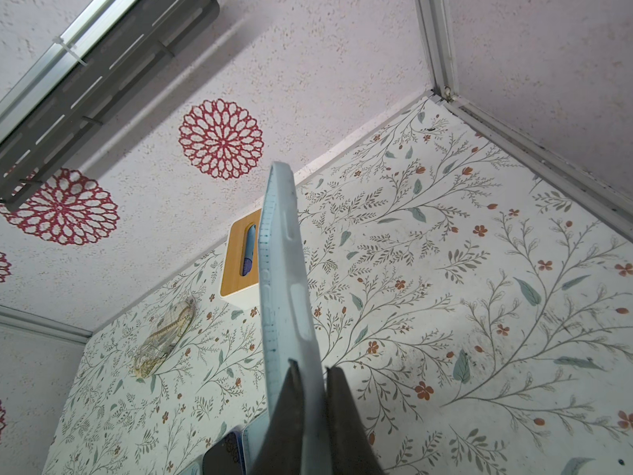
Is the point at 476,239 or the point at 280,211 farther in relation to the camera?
the point at 476,239

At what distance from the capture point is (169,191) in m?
0.611

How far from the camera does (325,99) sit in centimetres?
56.1

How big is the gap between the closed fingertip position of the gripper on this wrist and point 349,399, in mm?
21

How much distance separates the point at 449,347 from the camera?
31.8 centimetres

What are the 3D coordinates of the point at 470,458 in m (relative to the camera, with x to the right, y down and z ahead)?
(0.151, 0.203, 0.264)

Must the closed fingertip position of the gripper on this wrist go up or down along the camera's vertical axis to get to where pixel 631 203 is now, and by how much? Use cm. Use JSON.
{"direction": "up", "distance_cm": 8.7}

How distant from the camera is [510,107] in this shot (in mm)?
448

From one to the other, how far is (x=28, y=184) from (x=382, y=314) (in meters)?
0.601

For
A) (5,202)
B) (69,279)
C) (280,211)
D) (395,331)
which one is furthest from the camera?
(69,279)

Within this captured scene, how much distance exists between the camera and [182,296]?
655 mm

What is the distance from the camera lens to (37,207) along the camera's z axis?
1.834 ft

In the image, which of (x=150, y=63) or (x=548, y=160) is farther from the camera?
(x=548, y=160)

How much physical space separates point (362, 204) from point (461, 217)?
6.76 inches

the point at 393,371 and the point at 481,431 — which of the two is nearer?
the point at 481,431

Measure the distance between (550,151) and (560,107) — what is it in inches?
3.06

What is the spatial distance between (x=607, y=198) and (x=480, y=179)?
0.472 feet

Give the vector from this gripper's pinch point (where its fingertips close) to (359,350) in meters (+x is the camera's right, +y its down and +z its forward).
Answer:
(0.059, 0.098, 0.275)

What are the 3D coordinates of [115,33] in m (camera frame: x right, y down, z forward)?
(-0.300, -0.284, 0.388)

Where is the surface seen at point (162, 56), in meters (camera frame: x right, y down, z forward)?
(-0.216, -0.237, 0.366)

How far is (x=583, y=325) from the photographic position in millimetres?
267

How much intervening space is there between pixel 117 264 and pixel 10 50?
456 millimetres

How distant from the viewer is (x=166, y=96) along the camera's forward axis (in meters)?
0.487

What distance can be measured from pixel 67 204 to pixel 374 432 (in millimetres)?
713

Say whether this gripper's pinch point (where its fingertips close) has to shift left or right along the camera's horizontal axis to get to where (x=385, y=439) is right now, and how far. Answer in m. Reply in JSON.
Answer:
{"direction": "right", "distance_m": 0.079}

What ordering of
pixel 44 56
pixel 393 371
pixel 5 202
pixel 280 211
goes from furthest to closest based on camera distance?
pixel 5 202 → pixel 44 56 → pixel 393 371 → pixel 280 211

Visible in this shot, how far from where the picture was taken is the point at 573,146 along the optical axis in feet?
1.224
